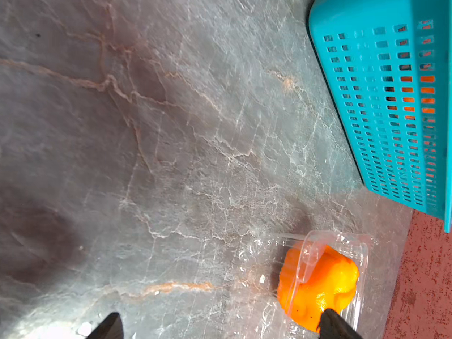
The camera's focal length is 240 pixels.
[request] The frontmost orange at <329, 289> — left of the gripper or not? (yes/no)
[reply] No
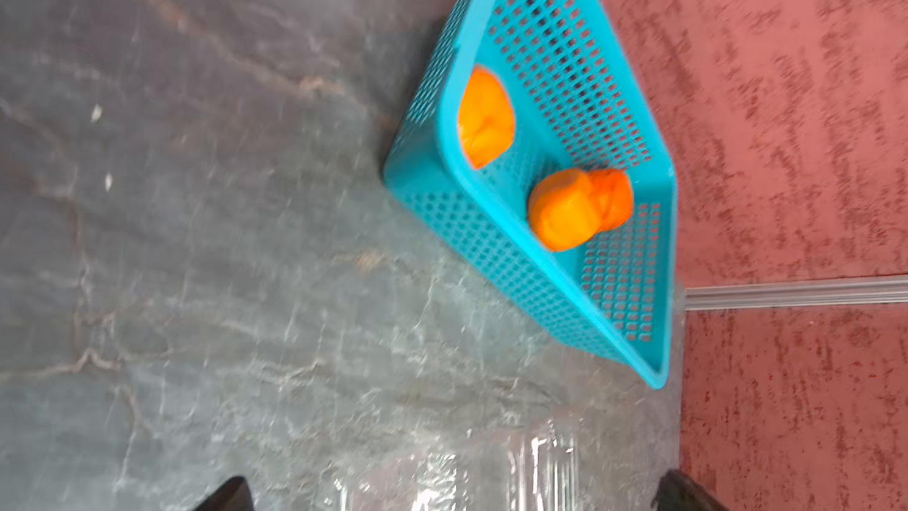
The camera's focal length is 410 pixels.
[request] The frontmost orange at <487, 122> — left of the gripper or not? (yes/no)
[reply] No
